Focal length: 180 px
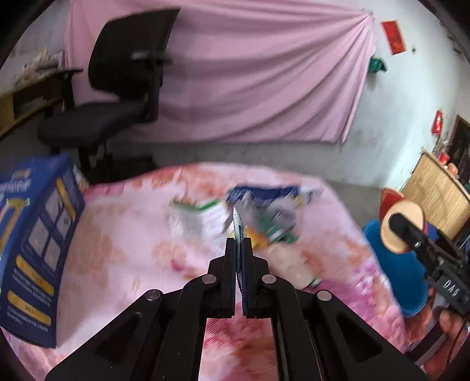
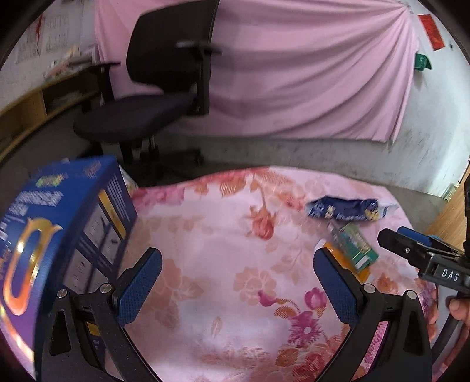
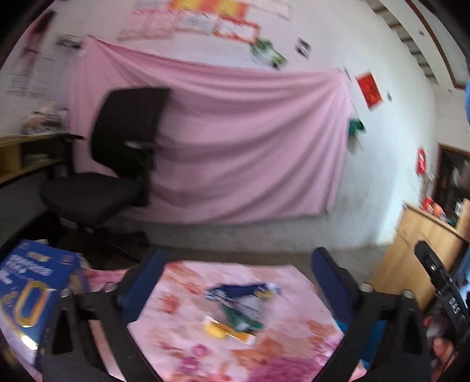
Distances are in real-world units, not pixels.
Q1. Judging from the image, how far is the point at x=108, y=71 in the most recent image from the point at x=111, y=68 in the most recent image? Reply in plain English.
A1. Straight line: 2.0 cm.

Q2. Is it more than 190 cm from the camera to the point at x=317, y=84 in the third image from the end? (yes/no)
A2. no

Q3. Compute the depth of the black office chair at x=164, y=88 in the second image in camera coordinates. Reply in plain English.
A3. The black office chair at x=164, y=88 in the second image sits about 71.8 cm away.

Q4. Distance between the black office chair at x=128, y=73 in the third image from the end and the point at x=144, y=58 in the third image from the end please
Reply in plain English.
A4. They're about 32.1 cm apart.

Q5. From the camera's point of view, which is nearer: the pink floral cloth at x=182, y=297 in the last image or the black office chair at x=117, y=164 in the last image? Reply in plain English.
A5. Looks like the pink floral cloth.

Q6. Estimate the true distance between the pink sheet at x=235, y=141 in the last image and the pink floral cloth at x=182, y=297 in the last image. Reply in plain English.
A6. My estimate is 86.2 cm.

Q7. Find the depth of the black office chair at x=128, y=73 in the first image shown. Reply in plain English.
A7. Close to 54.2 cm.

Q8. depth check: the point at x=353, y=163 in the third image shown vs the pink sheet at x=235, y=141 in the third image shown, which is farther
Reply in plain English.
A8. The point at x=353, y=163 in the third image shown, by depth.

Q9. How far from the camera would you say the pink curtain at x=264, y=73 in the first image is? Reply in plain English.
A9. The pink curtain at x=264, y=73 in the first image sits about 79.0 cm away.

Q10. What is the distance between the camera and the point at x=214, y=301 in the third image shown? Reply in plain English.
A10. Its depth is about 27.5 cm.

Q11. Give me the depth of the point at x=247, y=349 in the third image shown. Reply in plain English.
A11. The depth is 18.2 cm.

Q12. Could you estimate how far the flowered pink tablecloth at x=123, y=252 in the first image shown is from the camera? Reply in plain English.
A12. Depth: 14.1 cm.

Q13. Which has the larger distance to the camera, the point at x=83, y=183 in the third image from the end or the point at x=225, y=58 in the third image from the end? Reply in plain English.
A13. The point at x=225, y=58 in the third image from the end is farther.

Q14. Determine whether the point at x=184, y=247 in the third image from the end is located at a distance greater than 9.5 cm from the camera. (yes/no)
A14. yes

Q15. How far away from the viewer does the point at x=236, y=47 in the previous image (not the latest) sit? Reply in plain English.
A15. I'd estimate 62.1 cm.

